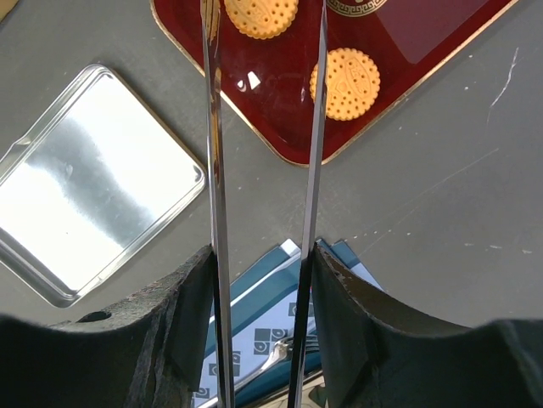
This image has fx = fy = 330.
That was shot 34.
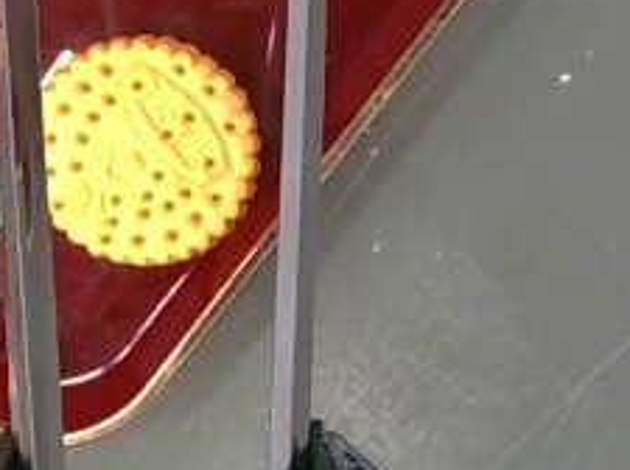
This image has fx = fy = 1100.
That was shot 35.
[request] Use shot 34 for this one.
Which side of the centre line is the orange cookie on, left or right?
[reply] right
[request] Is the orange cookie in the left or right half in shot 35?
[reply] left
